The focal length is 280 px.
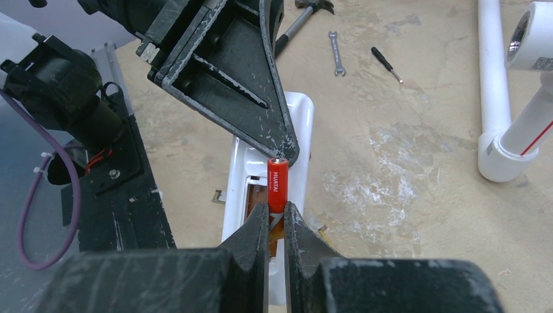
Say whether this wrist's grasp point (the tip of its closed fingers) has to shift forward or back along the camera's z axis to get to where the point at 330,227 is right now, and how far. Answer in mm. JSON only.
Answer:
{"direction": "forward", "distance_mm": 139}

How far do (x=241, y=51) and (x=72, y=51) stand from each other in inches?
11.28

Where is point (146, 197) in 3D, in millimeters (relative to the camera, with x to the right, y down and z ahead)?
(-172, 48, 357)

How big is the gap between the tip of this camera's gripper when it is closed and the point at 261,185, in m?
0.03

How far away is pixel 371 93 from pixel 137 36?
0.29m

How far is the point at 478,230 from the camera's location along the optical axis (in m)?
0.26

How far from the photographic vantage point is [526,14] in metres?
0.17

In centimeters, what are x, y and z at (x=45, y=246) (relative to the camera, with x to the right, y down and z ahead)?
(-29.0, 10.6, 34.4)

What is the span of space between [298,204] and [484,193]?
0.22m

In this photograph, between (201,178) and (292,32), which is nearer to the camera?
(201,178)

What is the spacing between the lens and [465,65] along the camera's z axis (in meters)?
0.37

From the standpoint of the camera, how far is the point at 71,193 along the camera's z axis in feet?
1.25

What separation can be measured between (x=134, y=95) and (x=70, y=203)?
0.662 feet

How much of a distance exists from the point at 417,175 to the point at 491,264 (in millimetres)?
101

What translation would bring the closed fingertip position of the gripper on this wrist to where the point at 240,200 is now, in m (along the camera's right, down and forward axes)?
(-0.023, -0.002, 0.022)

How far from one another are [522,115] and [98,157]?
48.4 centimetres

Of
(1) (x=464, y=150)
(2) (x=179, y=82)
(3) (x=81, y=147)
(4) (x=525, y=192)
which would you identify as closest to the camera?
(2) (x=179, y=82)

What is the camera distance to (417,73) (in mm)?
379

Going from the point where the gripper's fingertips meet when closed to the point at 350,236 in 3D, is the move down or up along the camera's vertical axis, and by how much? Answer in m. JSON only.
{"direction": "down", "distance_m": 0.049}

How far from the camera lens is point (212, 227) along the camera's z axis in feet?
1.03

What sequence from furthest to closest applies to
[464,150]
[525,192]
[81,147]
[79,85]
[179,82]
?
[81,147], [79,85], [464,150], [525,192], [179,82]

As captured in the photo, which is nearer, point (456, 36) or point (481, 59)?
point (481, 59)

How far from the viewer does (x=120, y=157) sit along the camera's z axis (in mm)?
396

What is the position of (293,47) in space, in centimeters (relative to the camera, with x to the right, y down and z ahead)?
(2.0, -18.4, 46.3)

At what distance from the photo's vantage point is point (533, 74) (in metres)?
0.34

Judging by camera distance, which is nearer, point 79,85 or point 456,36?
point 79,85

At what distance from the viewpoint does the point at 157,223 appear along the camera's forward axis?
33.4cm
